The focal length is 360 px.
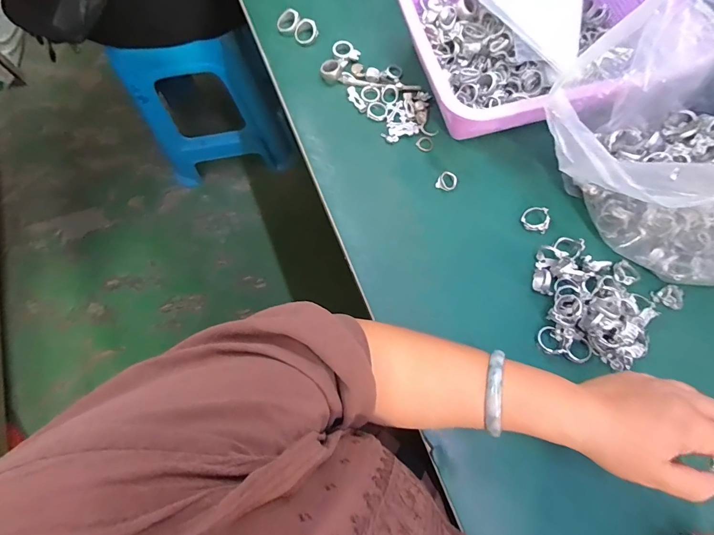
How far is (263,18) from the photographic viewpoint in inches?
18.49

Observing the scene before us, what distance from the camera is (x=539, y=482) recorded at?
1.155 ft

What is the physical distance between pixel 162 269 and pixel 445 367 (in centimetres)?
107.4

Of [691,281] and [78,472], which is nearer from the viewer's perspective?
[78,472]

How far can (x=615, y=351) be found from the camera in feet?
1.120

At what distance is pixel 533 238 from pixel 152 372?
0.374 meters

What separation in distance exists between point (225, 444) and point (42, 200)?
142.4 cm

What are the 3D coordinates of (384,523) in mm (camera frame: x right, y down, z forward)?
(15, 144, 203)

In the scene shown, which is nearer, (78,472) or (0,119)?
(78,472)

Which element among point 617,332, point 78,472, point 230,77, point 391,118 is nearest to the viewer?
point 78,472

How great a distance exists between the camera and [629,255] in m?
0.380

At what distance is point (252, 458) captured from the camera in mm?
169

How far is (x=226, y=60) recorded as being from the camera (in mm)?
832

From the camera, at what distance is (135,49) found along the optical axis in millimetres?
747

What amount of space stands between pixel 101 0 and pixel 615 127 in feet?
2.684

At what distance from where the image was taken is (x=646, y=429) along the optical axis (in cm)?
24.8

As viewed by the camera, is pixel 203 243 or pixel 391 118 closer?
pixel 391 118

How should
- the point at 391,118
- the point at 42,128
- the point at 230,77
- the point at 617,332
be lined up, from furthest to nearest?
the point at 42,128
the point at 230,77
the point at 391,118
the point at 617,332

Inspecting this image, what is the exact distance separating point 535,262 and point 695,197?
141 millimetres

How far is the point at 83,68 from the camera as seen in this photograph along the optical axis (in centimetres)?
129.0

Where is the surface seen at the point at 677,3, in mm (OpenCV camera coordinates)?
(280, -232, 315)

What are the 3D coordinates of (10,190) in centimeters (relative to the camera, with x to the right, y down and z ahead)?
(-113.3, -25.3, 117.8)

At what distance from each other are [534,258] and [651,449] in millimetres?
193
